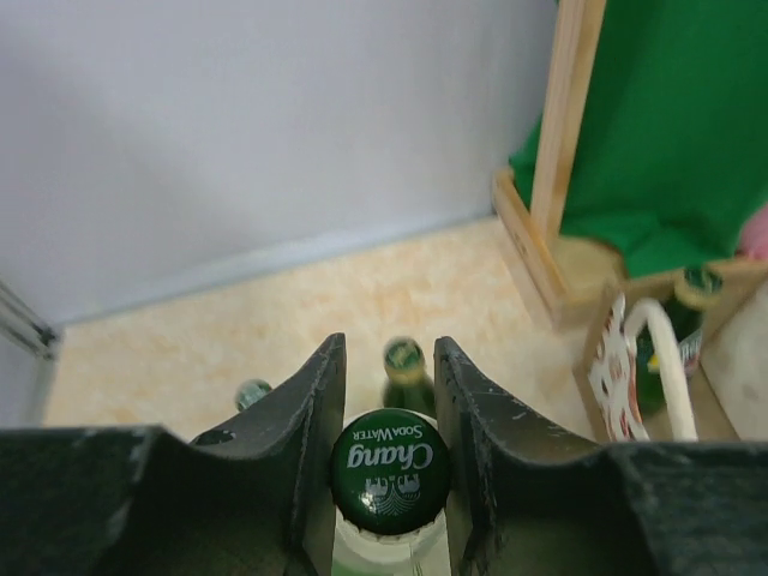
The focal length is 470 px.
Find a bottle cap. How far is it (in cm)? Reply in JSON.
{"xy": [390, 467], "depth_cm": 9.5}
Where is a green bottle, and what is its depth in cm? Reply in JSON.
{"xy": [697, 285], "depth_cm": 31.9}
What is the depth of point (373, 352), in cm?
53.5
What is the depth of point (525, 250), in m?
0.57
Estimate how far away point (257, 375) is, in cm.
53.3
